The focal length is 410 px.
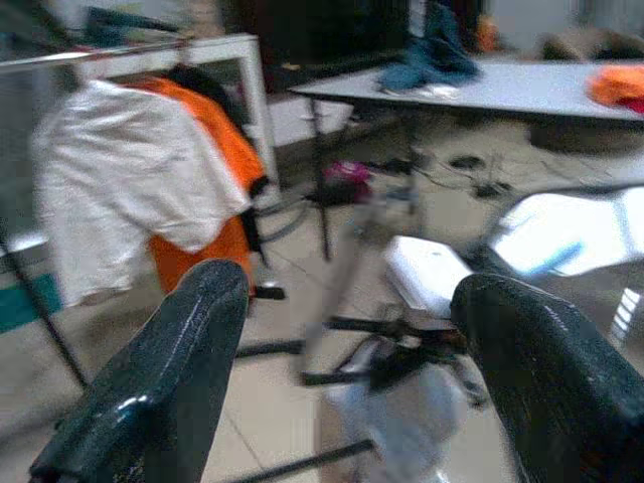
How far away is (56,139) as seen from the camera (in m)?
0.93

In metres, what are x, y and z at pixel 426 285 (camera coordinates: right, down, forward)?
(0.053, 0.024, 0.218)

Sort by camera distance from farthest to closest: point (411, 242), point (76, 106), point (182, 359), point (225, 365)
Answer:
point (76, 106)
point (411, 242)
point (225, 365)
point (182, 359)

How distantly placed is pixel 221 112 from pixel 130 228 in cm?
39.1

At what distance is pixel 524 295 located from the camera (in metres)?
0.08

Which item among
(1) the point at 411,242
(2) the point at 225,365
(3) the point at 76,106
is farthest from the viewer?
(3) the point at 76,106

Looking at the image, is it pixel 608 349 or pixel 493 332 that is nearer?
pixel 608 349

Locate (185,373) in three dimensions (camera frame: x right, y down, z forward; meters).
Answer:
(-0.022, 0.021, 0.063)

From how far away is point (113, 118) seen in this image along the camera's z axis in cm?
92.7

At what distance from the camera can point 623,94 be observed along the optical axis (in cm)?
77.5

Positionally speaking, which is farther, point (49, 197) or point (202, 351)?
point (49, 197)

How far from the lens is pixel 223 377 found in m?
0.09

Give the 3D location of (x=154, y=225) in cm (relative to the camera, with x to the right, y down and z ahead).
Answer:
(-43.4, -3.8, 101.7)

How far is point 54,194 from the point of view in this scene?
36.62 inches

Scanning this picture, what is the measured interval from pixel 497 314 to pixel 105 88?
1.05 metres

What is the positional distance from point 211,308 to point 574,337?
6.3 cm

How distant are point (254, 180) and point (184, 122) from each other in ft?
0.80

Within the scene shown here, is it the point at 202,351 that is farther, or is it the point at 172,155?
the point at 172,155

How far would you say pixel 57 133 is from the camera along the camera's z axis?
0.93 meters

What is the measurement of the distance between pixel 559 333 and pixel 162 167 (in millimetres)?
1039

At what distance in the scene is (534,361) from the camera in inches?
2.84

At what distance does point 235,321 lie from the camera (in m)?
0.09

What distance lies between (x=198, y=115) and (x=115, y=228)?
0.36 meters
